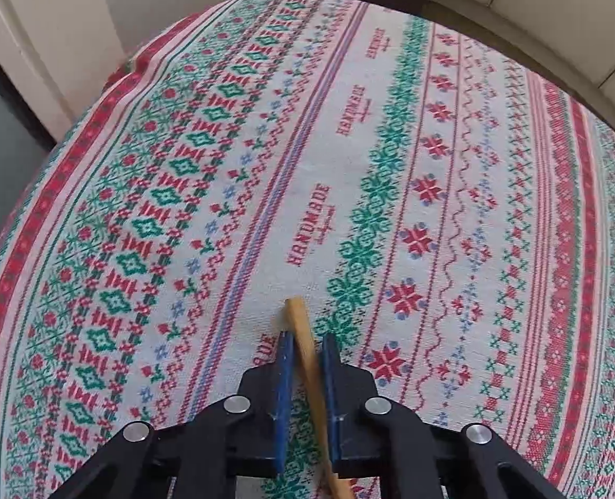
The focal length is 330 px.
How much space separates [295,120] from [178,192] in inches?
2.88

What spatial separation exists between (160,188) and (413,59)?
18.6cm

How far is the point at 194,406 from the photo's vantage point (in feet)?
0.39

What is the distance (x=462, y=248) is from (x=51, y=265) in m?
0.21

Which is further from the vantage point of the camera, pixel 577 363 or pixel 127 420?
pixel 577 363

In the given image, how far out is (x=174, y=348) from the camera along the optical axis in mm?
125

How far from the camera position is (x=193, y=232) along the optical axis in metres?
0.14

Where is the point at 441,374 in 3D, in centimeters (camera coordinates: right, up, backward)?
(6.1, -5.6, -13.1)

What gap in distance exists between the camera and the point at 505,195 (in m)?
0.17

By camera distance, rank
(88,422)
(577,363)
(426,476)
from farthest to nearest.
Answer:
1. (577,363)
2. (88,422)
3. (426,476)

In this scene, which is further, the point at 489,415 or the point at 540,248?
the point at 540,248

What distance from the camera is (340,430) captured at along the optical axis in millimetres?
72

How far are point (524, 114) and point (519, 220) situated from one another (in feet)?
0.31

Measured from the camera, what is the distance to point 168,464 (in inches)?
2.38

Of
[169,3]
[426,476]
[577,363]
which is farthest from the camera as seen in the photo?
[169,3]

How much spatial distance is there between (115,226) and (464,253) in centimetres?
17.4

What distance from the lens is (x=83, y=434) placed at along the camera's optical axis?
4.12 inches

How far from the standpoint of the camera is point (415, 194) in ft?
0.52

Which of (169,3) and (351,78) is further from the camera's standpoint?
(169,3)

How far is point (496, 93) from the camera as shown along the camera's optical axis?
190mm

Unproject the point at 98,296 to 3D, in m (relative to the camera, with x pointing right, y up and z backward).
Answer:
(-0.097, -0.021, -0.127)

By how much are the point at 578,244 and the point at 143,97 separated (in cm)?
29.5

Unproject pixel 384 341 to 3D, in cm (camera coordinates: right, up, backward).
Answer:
(3.3, -4.0, -13.4)
